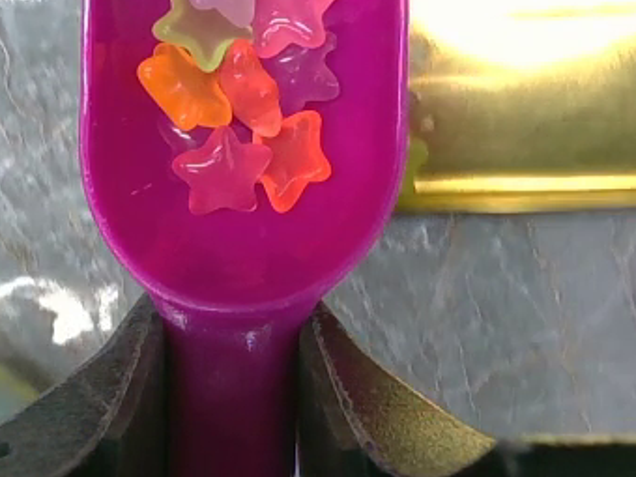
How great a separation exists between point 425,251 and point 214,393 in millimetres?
141

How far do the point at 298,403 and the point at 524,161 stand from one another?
0.511 ft

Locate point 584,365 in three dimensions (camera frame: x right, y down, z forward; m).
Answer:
(0.092, 0.044, 0.266)

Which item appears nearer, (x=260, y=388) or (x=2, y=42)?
(x=260, y=388)

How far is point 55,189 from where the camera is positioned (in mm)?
227

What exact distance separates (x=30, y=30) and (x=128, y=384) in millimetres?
160

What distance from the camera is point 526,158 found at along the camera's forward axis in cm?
24.9

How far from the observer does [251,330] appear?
120 millimetres

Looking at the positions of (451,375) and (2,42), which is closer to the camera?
(2,42)

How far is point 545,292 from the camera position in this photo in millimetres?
259

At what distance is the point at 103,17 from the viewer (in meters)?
0.114

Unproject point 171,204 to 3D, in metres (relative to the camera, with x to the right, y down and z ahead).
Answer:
(-0.024, -0.006, 0.117)

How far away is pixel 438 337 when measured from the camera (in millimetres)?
256

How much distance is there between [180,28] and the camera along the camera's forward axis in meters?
0.114

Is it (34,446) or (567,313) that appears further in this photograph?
(567,313)

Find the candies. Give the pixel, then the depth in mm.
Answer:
[232,42], 114 mm

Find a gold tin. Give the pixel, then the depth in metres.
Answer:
(625, 8), 0.246 metres

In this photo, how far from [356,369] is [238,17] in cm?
5.7

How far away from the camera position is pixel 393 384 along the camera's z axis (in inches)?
3.95

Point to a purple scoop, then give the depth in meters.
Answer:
(249, 231), 0.117 meters
